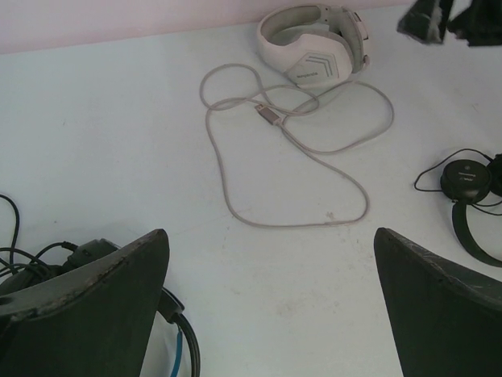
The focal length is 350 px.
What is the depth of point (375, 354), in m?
0.417
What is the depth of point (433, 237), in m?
0.501
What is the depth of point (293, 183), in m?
0.517
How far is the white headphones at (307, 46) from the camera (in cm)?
58.4
